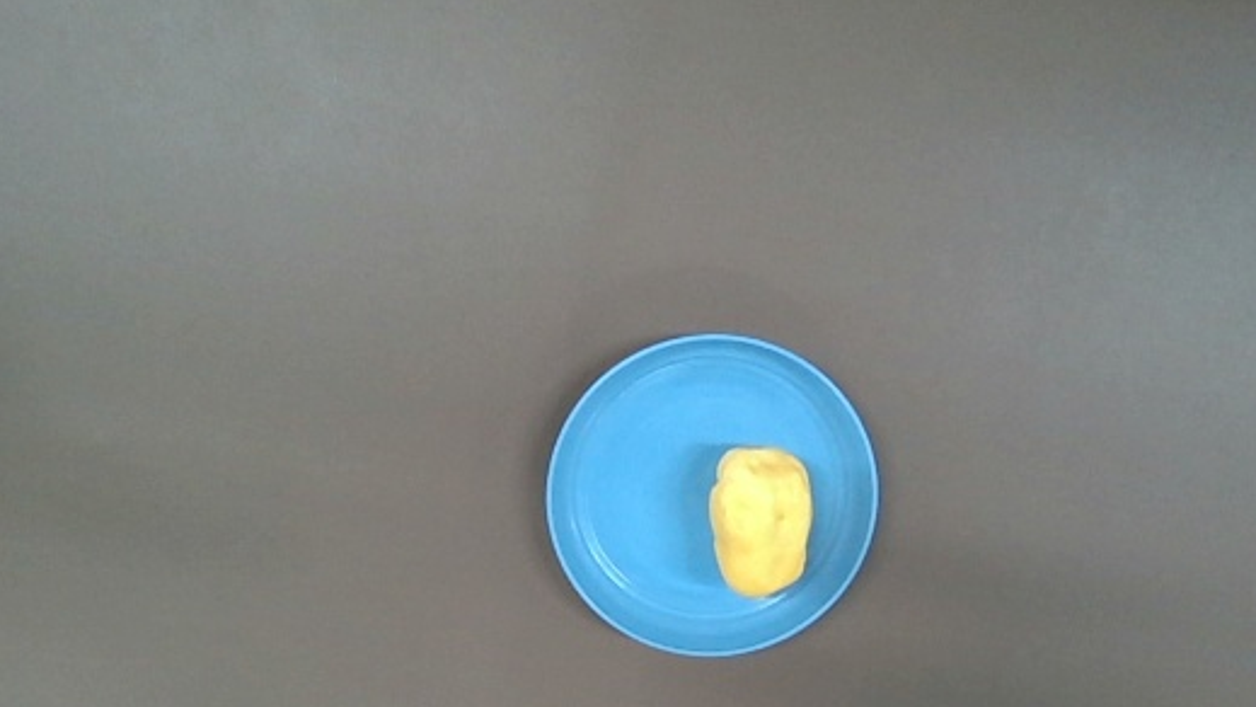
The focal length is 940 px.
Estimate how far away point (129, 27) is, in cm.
52.5
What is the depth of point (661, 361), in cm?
55.3
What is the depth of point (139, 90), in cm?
53.2
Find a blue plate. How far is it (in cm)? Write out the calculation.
Pixel: (642, 444)
Opposite edges: (548, 495), (877, 495)
Apparent span = 877 − 548 = 329 px
True span ≈ 19.8 cm
Depth = focal length × true span ÷ apparent span = 940 × 19.8 ÷ 329 = 56.6 cm
